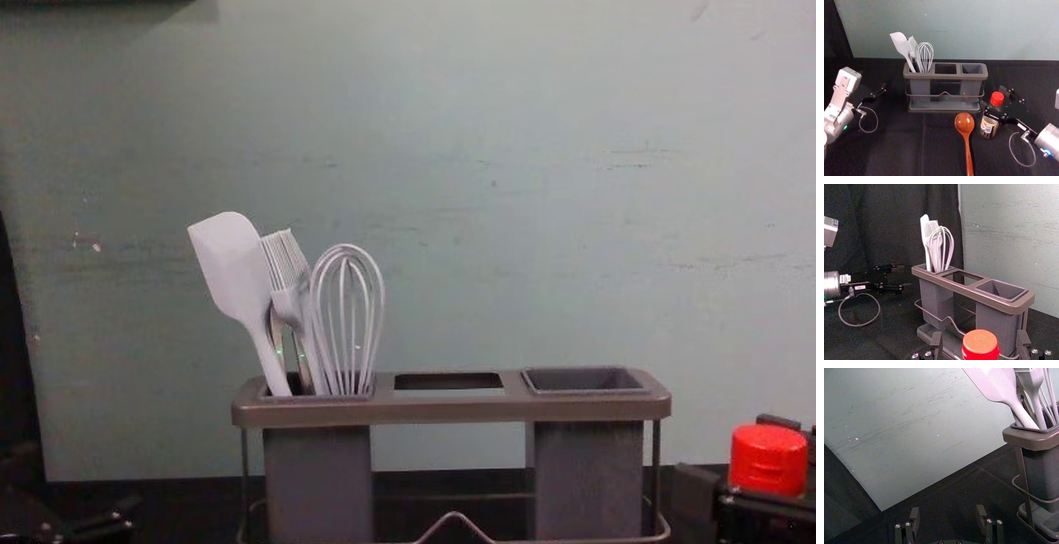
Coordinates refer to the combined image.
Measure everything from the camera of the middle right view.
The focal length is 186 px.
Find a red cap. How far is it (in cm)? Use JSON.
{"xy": [980, 351], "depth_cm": 12.1}
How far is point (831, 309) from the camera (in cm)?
52.0
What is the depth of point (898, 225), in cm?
88.8
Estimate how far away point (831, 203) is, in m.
0.683
